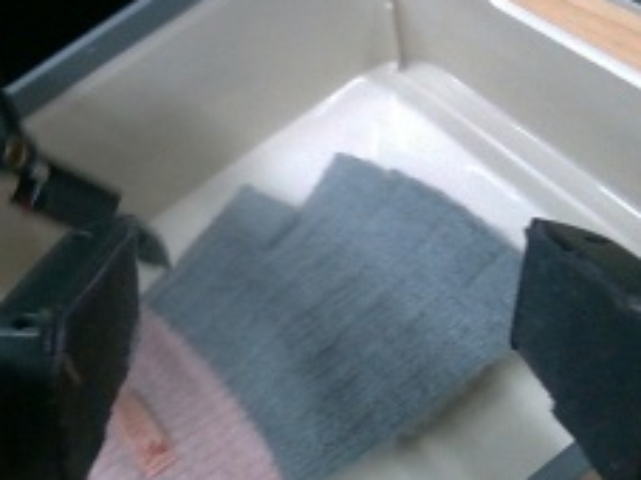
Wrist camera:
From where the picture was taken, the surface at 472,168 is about 246 mm away.
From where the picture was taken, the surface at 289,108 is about 273 mm away.
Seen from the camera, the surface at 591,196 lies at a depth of 227 mm.
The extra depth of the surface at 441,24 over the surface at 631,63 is 57 mm.
